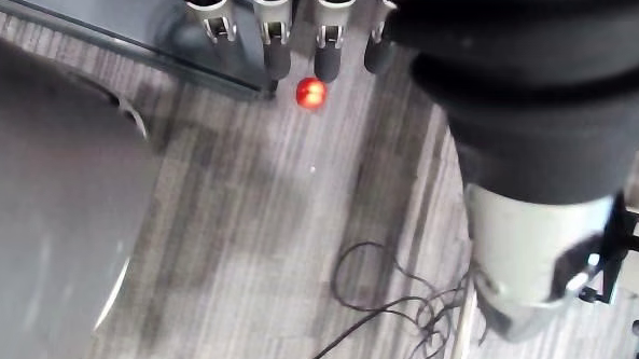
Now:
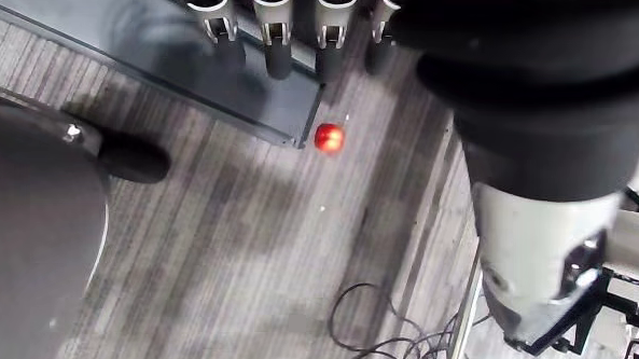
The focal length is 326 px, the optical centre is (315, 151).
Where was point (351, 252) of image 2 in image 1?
[349, 211]
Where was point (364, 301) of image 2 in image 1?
[368, 260]
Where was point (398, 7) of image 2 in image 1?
on the gripper
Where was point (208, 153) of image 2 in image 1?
[182, 118]
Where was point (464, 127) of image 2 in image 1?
on the gripper
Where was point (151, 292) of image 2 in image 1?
[141, 264]
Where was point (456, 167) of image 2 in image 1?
hidden
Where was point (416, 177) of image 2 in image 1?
[412, 128]
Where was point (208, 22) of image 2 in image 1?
on the gripper
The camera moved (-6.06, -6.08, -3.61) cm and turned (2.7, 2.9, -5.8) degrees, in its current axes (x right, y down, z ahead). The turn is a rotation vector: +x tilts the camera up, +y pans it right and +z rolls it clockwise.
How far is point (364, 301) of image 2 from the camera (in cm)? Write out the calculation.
In image 1: (368, 260)
Lens distortion: small
With the camera's turn undone = (368, 260) rotated by (-2.7, -2.9, 5.8) degrees = (340, 281)
Parallax in x = 340 − 364 = -24 px
Pixels from centre = 340 − 315 = 25 px
Depth = (focal length × move right − pixels from centre × move ahead) / parallax = (326 × (-6.06) − 25 × (-3.61)) / (-24) = (-1975.56 − (-90.25)) / (-24) = -1885.31 / (-24) = 78.6 cm
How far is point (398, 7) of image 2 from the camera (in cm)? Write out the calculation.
In image 1: it moves with the camera, so can't triangulate
Depth by eye ≈ 7.2 cm
